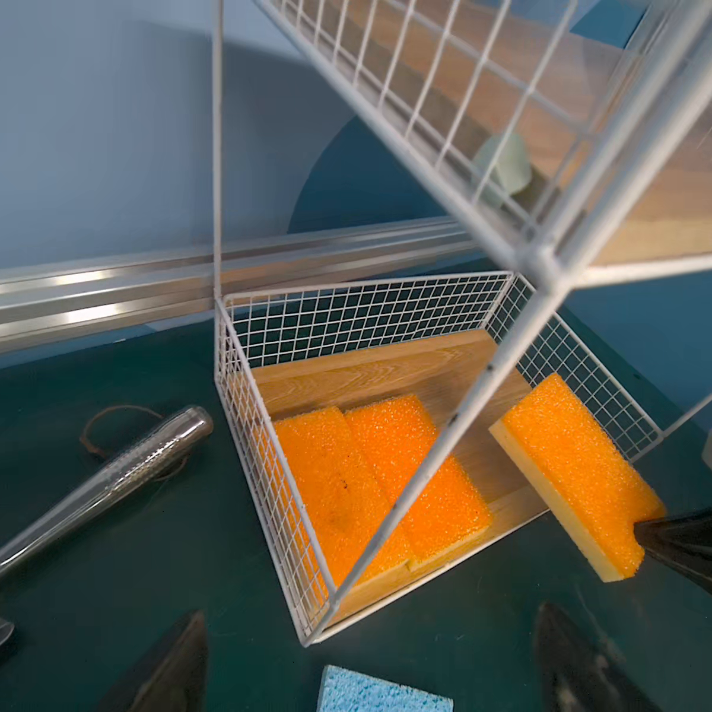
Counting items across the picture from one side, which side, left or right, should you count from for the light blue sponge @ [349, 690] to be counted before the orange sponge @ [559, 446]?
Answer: left
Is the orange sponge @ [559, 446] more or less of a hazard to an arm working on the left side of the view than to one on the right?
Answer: less
